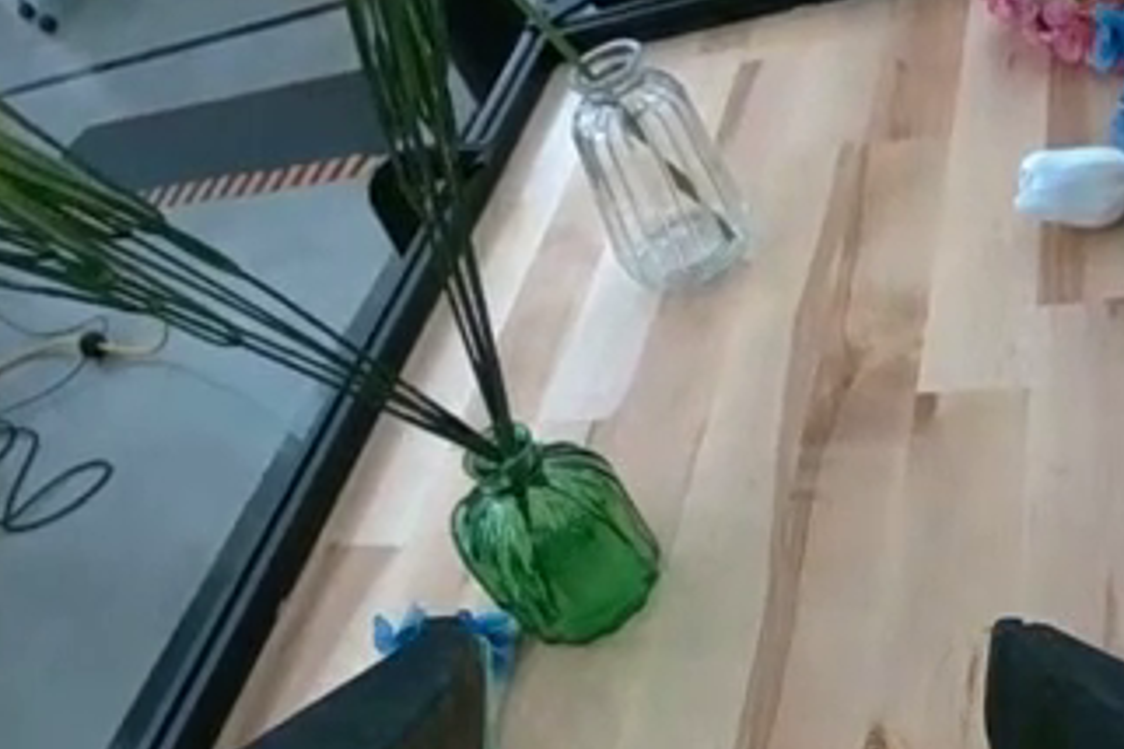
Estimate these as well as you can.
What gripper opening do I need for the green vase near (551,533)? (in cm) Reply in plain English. Side to side, the width of the green vase near (551,533) is about 6.2cm.
